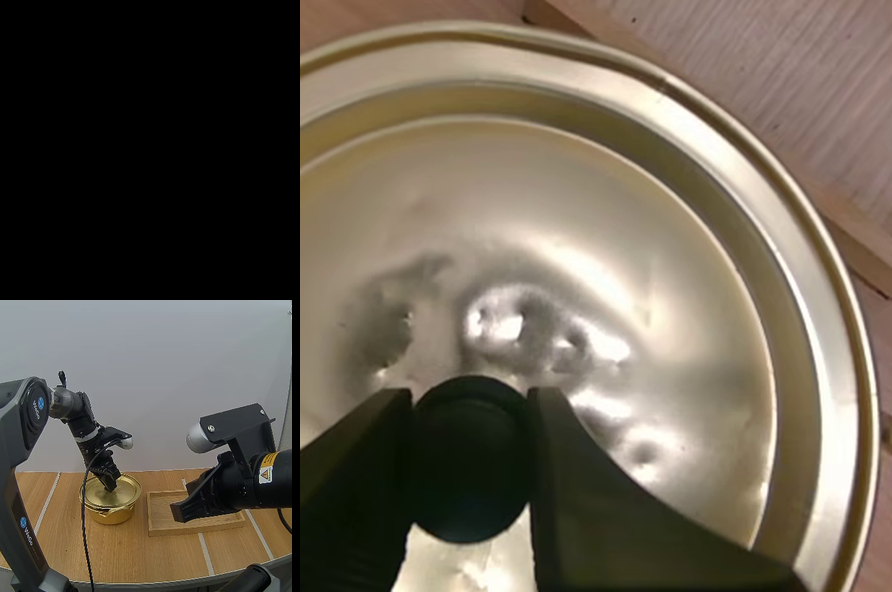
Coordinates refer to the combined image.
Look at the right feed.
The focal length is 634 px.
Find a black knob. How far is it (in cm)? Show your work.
Position in the image: (471, 459)
Opposite edges: (462, 543), (481, 377)
Size in the image = sqrt((481 - 462)^2 + (543 - 377)^2) = 167 px
True size: about 3.0 cm
Distance = focal length * true size / size in the image = 634 * 3.0 / 167 = 11.4 cm
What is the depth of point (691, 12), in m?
0.203
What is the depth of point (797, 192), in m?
0.132
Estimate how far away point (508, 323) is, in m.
0.142
